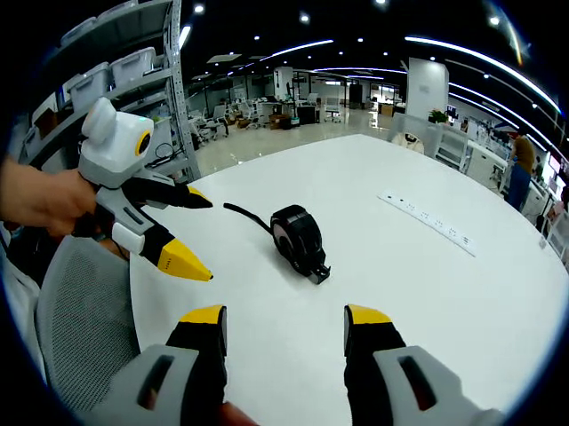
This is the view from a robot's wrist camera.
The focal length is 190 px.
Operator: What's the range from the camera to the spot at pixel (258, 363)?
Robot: 17.0cm
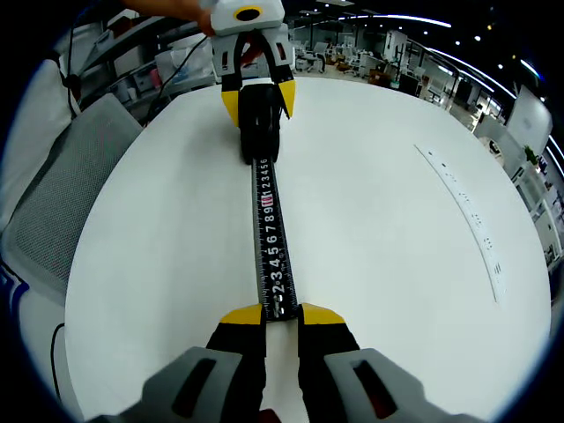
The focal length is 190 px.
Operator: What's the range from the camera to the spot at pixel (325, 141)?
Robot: 24.8cm
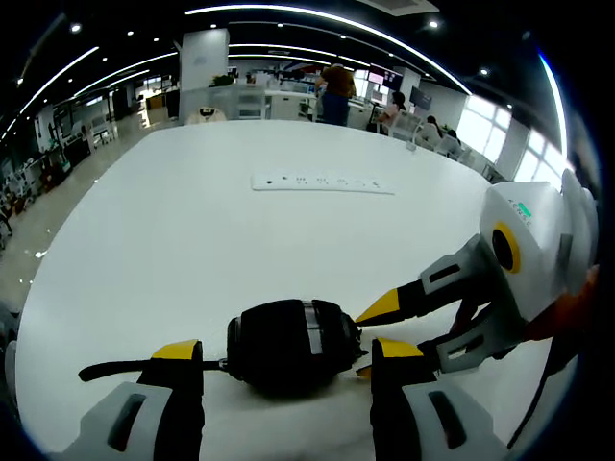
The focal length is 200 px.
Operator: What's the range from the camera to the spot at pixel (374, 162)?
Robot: 52.3cm
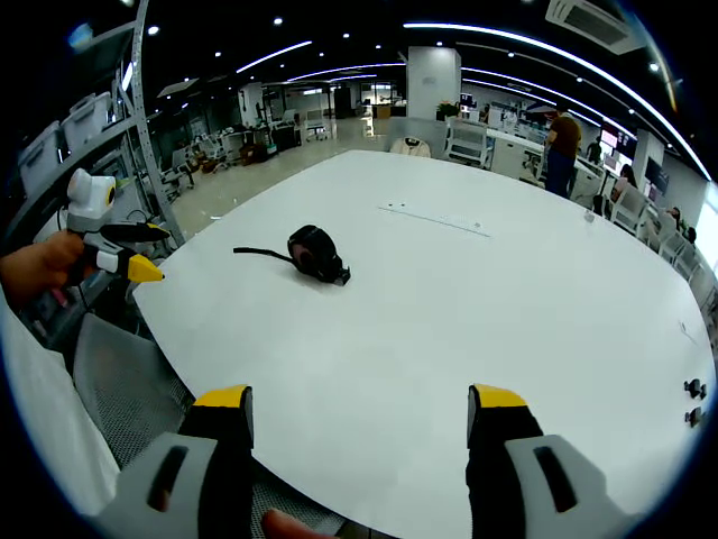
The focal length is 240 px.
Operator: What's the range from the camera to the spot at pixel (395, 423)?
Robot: 22.8cm
